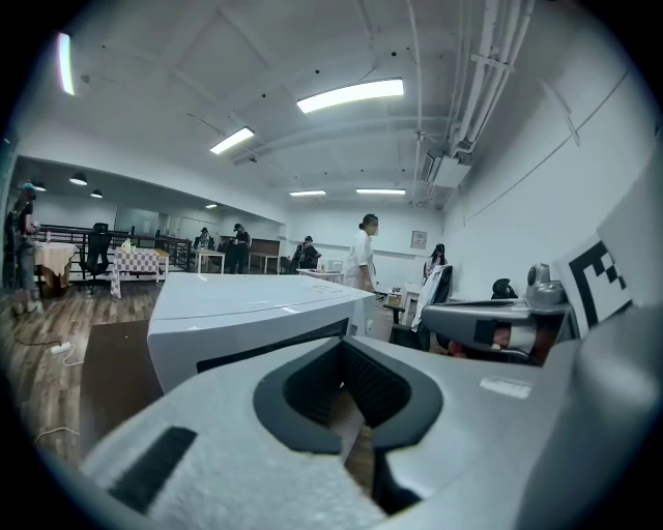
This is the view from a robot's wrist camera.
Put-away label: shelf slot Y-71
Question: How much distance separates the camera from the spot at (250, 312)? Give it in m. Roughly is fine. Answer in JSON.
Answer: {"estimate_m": 0.2}

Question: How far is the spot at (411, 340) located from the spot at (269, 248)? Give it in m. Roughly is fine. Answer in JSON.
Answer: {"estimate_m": 5.6}

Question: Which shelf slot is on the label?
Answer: Y-71

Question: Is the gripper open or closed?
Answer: The gripper looks partly open, with a gap between its dark jaws.

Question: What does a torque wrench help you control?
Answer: It helps you control how tightly a bolt or nut is turned.

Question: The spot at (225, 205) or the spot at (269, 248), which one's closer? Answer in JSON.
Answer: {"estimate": "spot at (225, 205)"}

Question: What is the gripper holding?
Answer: Nothing that can be seen.

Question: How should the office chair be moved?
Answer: Roll it slowly, clear of cables.

